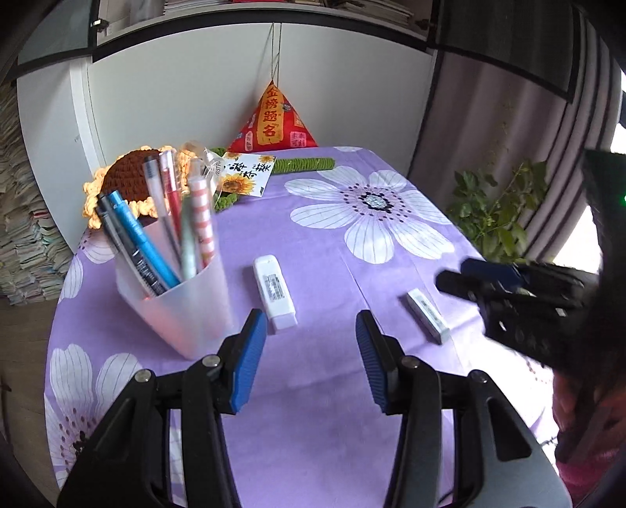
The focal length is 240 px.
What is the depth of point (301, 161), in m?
0.379
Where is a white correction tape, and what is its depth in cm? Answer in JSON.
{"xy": [274, 291], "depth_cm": 20.6}
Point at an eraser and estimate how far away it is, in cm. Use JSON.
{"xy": [427, 315], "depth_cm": 20.6}
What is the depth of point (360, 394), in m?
0.163
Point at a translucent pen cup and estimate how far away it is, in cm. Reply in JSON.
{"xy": [184, 309], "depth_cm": 12.5}
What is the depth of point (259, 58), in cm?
43.5
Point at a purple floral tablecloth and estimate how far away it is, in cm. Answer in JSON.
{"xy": [325, 422], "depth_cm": 14.6}
